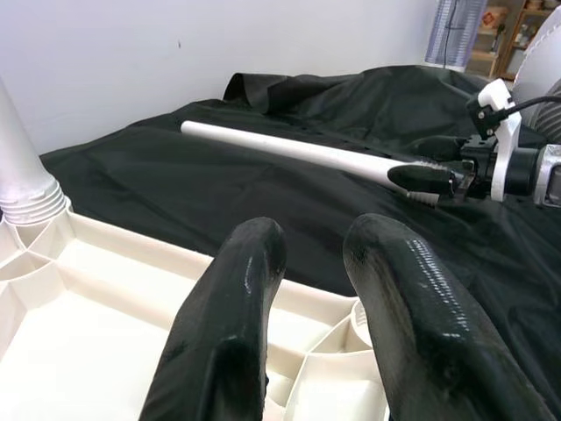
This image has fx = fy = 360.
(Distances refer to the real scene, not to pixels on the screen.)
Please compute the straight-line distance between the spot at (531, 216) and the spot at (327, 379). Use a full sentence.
The estimated distance from the spot at (327, 379) to the spot at (531, 216) is 347mm.
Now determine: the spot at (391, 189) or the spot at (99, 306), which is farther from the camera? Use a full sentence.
Of the spot at (391, 189) and the spot at (99, 306), the more distant from the viewpoint is the spot at (391, 189).
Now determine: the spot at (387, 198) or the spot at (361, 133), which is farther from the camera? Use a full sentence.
Depth comparison of the spot at (387, 198) and the spot at (361, 133): the farther is the spot at (361, 133).
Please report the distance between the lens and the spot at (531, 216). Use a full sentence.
Looking through the camera, the spot at (531, 216) is about 428mm away.
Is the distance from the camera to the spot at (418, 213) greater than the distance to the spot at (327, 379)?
yep
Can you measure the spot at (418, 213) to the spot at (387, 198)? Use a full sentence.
The distance from the spot at (418, 213) to the spot at (387, 198) is 43mm.
